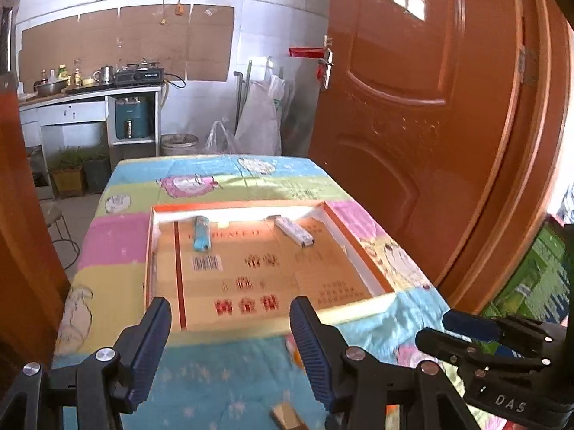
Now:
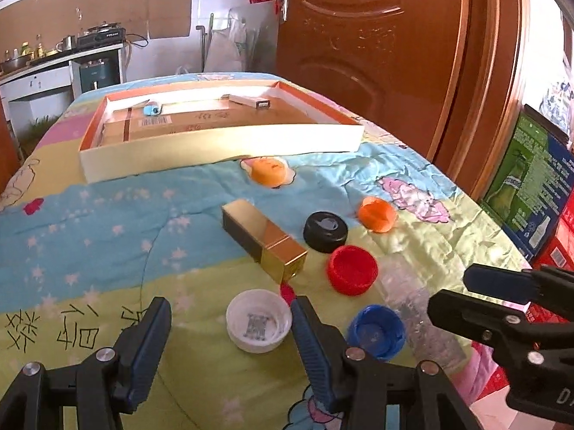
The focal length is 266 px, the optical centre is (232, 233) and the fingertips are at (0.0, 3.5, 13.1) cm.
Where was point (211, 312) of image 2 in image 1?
out of view
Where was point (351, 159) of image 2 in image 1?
[378, 327]
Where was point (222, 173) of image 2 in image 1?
[270, 355]
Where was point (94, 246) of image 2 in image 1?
[173, 427]
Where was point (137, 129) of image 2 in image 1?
[190, 277]
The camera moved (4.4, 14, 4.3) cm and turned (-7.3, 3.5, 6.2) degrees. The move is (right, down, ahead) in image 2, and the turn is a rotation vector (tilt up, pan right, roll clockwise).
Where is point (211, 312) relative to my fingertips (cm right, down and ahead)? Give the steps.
Match in image 1: out of view, so can't triangulate
Depth ~ 13.1 cm
Right of the camera = (x - centre x) * depth / focal length = (211 - 232) * 13.1 / 266 = -1.0 cm
Down from the camera = (y - centre y) * depth / focal length = (312 - 233) * 13.1 / 266 = 3.9 cm
Offset = (right, down, depth) - fingertips = (-1.0, 3.9, 13.1) - (0.0, 3.5, 13.1) = (-1.0, 0.4, 0.0) cm
Between the fingers? yes
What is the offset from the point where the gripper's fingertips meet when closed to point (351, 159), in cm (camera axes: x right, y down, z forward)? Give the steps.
Match in image 1: (378, 327)
Lens distortion: too large to triangulate
Depth ~ 26.0 cm
Right of the camera ~ 12.9 cm
Down from the camera ~ -8.0 cm
Offset = (right, down, depth) - fingertips = (12.9, -8.0, 26.0) - (0.0, 3.5, 13.1) = (12.9, -11.5, 12.9) cm
Between the fingers? no
